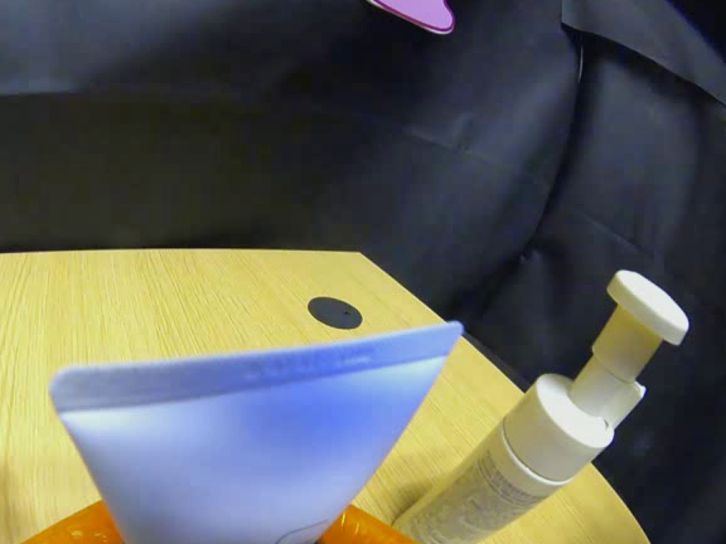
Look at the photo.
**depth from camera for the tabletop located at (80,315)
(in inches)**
~9.1 inches

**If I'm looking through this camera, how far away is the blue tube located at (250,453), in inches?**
~1.9 inches

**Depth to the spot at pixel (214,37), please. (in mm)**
~286 millimetres

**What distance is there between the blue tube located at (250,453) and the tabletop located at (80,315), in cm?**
~26.1 centimetres

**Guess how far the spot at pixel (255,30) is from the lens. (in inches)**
~12.0 inches

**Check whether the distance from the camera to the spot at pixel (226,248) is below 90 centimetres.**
yes

